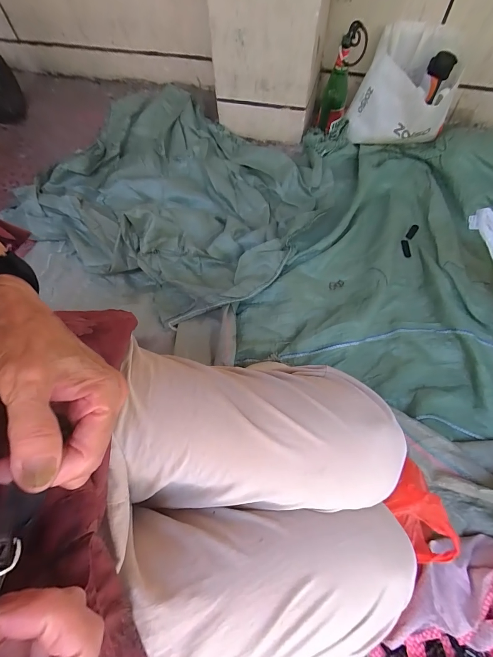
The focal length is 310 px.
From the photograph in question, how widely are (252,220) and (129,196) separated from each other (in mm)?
363

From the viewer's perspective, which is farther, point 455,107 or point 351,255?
point 455,107

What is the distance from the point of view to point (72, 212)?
0.835m

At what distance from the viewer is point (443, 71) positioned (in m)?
0.874

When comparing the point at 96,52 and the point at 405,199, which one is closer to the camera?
the point at 405,199

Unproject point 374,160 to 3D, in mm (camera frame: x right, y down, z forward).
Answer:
(386, -508, 929)

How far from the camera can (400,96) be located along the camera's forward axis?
854 millimetres

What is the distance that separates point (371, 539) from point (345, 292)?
0.629 metres

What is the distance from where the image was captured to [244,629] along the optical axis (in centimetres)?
21.2

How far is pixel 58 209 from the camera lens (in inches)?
32.90

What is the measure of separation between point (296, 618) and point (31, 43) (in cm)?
160.9

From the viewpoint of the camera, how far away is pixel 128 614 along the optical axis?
213 mm

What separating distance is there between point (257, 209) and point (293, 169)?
0.523 feet

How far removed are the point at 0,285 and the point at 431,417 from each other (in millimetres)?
718

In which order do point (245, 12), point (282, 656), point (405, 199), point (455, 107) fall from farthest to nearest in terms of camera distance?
point (455, 107) → point (405, 199) → point (245, 12) → point (282, 656)

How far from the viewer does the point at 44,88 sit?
3.577 ft

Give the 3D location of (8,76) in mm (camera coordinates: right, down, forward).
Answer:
(-796, -843, 1026)

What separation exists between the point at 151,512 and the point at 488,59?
1.453 metres

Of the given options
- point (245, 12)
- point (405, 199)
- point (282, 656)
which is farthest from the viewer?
point (405, 199)

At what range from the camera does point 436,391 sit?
66.4cm

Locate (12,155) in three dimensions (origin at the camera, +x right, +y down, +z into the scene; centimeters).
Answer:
(-76.5, -56.6, 100.5)

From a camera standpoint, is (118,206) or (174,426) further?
(118,206)

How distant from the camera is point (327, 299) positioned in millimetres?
769
